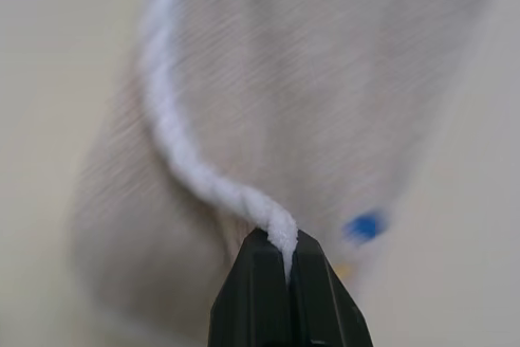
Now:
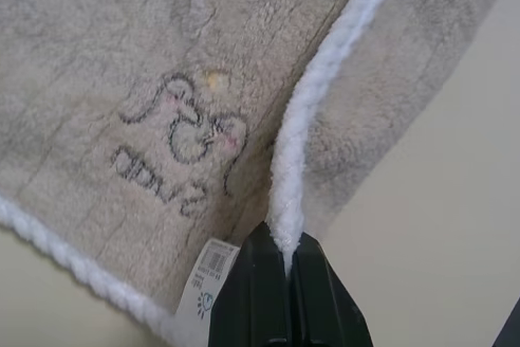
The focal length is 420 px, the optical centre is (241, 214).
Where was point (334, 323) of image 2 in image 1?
on the gripper
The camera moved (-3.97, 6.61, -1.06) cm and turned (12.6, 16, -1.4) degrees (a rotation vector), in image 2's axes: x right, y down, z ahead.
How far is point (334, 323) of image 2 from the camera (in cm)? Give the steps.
Same point in image 1: it moves with the camera, so can't triangulate
Depth by eye ≈ 8.6 cm
